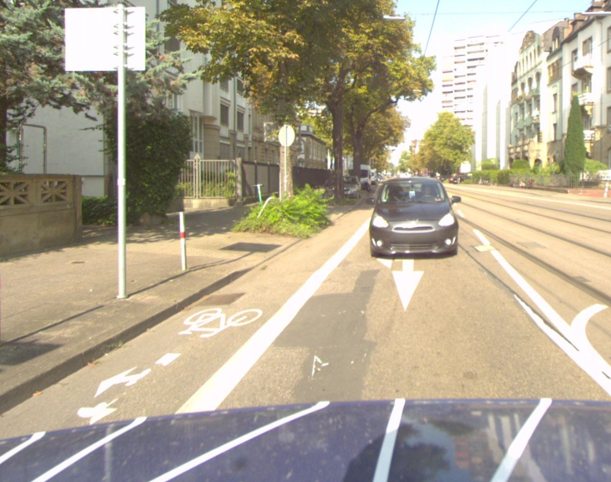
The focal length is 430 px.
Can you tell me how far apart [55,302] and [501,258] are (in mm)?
6862

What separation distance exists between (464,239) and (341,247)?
2.98 metres

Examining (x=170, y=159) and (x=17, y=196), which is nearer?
(x=17, y=196)

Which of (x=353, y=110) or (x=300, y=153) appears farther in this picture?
(x=300, y=153)

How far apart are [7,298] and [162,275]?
1842 mm

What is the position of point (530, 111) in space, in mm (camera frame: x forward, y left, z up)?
(50843, -29769, 16890)

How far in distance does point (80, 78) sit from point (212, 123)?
2792cm

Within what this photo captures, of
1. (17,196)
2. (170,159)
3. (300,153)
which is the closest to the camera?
(17,196)

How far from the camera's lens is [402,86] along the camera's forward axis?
27944 millimetres

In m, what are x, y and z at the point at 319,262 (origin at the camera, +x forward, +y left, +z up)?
(8.82, -0.38, -0.40)

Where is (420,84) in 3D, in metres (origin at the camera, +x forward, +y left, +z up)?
(28.41, -8.12, 10.98)

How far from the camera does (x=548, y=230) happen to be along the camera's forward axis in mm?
10818

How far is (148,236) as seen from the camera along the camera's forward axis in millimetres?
12258

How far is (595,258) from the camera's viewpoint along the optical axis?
7.22 meters

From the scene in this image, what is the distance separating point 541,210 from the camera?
16.5 meters

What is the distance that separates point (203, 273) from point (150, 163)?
212 inches

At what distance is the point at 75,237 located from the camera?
397 inches

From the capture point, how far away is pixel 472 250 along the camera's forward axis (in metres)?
8.73

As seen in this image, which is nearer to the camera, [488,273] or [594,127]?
[488,273]

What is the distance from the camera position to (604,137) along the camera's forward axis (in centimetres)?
3298

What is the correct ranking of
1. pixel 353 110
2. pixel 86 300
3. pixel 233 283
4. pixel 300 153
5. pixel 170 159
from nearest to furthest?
pixel 86 300, pixel 233 283, pixel 170 159, pixel 353 110, pixel 300 153

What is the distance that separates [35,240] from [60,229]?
2.19 ft

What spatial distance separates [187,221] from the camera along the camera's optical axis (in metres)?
15.1
